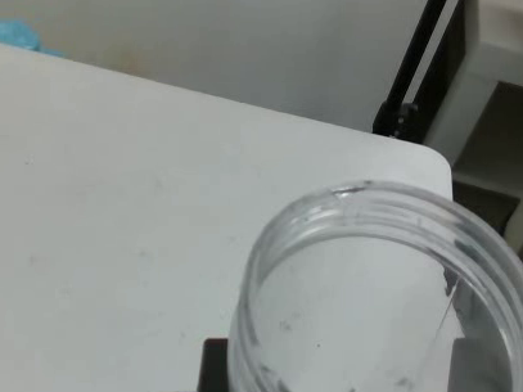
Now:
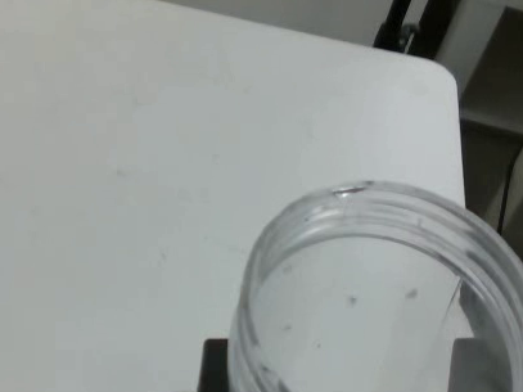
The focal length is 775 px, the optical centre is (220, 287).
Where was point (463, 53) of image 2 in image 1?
[457, 123]
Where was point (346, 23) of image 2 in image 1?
[348, 93]
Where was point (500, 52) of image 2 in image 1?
[494, 117]
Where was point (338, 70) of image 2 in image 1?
[341, 154]
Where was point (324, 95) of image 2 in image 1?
[327, 178]
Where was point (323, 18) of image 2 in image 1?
[326, 88]
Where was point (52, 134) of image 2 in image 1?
[78, 213]
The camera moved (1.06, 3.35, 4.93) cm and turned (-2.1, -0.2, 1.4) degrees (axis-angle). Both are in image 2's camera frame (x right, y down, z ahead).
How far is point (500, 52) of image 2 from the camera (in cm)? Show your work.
Match in image 1: (494, 117)
Lens distortion: small
With the camera's turn undone = (494, 117) rotated by (2.1, 0.2, -1.4) degrees = (495, 80)
Parallax in y = 80 - 52 = 28 px
Pixels from centre = 80 - 287 = -207 px
Depth = (focal length * move down - pixels from centre * move ahead) / parallax = (775 * 3.35 - (-207) * 4.93) / 28 = (2596.25 - (-1020.51)) / 28 = 3616.76 / 28 = 129.2 cm
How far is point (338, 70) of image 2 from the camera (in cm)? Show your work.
Match in image 1: (341, 154)
Lens distortion: small
With the camera's turn undone = (341, 154) rotated by (2.1, 0.2, -1.4) degrees = (341, 121)
Parallax in y = 121 - 70 = 51 px
Pixels from centre = 121 - 287 = -166 px
Depth = (focal length * move down - pixels from centre * move ahead) / parallax = (775 * 3.35 - (-166) * 4.93) / 51 = (2596.25 - (-818.38)) / 51 = 3414.63 / 51 = 67.0 cm
